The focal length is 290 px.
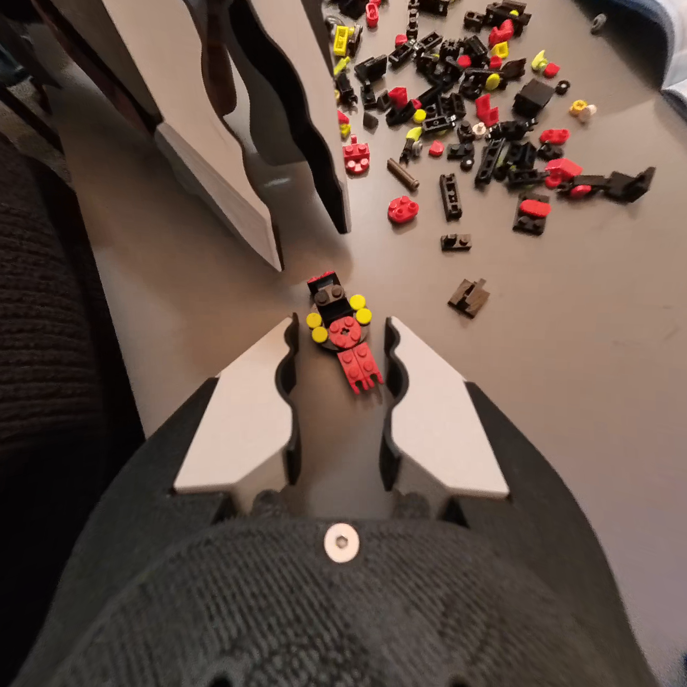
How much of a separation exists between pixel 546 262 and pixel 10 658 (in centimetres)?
29.4

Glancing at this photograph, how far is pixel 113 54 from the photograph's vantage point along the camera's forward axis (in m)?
0.085

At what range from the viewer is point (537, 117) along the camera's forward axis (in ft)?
0.603

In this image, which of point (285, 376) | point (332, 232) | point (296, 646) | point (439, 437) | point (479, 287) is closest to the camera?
point (296, 646)

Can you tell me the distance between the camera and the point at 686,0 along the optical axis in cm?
16.9

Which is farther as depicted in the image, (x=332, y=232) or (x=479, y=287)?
(x=332, y=232)

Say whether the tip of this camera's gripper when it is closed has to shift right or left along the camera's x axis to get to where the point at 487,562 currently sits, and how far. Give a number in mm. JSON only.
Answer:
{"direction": "right", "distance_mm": 24}

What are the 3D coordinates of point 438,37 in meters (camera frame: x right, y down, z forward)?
(0.064, -0.206, 0.195)

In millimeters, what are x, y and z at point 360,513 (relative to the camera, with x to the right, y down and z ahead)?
(8, 80, 136)

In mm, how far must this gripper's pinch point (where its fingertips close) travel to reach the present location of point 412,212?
73

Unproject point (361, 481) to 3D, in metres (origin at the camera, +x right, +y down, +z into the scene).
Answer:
(0.009, 0.067, 0.139)

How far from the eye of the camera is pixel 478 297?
0.154m

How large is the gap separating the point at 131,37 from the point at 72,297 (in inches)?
4.39

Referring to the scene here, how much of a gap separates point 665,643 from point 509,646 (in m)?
0.160

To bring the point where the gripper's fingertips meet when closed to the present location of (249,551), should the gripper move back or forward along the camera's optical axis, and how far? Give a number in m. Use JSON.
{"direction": "back", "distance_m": 0.104}

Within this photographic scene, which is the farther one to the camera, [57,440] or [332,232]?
[332,232]

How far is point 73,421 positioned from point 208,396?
0.286 feet

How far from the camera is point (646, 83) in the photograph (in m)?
0.185

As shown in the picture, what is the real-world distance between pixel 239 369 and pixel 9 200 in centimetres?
14.4

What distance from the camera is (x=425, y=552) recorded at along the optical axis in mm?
49

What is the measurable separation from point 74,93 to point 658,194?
385 millimetres

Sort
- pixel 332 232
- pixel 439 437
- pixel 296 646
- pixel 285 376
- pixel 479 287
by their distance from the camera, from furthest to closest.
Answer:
pixel 332 232 > pixel 479 287 > pixel 285 376 > pixel 439 437 > pixel 296 646

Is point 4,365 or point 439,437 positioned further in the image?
point 4,365

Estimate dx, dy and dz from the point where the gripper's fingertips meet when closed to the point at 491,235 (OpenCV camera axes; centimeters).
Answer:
(8.5, -4.8, 1.4)

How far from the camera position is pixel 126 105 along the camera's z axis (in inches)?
4.11

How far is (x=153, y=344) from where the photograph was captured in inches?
6.27

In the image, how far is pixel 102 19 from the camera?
0.083m
